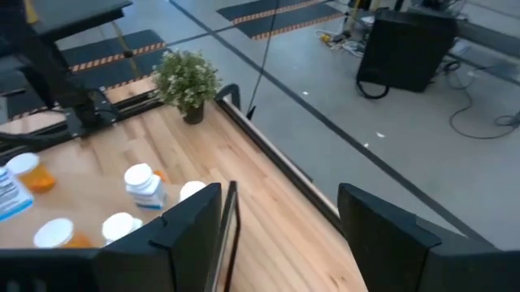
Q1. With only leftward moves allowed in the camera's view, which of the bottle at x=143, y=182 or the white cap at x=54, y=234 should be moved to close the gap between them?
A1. The bottle.

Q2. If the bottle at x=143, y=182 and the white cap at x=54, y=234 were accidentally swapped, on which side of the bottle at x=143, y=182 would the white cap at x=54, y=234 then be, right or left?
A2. Right.

